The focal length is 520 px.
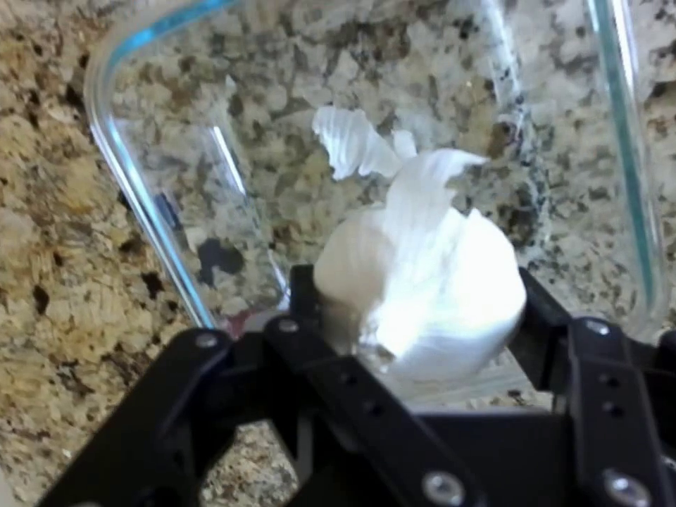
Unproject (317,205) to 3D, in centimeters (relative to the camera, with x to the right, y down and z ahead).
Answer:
(-0.9, -2.2, 23.9)

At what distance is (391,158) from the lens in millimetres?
222

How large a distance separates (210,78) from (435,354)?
157 millimetres

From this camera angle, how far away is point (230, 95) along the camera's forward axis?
0.224m

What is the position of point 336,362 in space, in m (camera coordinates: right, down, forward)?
(0.000, 0.021, 0.102)

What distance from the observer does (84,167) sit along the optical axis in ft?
0.807

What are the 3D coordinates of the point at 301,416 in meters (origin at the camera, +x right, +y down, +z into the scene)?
(-0.007, 0.032, 0.103)

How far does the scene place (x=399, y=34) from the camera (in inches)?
8.17

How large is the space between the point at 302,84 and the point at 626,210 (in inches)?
5.86

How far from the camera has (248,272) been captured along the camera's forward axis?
0.844ft

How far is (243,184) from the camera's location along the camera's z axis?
23.9 centimetres

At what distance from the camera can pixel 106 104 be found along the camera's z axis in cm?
18.0

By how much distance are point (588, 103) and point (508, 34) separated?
4.3 cm

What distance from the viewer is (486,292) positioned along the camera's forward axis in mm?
139

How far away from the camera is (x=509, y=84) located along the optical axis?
0.213 metres

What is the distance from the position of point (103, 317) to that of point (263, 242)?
106 mm

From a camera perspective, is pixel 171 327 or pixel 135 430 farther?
pixel 171 327

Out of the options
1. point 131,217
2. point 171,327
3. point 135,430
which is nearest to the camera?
point 135,430

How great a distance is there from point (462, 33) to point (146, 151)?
14.7cm

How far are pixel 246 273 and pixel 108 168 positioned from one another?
0.273 feet

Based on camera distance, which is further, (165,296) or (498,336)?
(165,296)

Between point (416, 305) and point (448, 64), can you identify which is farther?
point (448, 64)

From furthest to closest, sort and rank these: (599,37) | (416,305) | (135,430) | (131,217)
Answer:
1. (131,217)
2. (599,37)
3. (416,305)
4. (135,430)
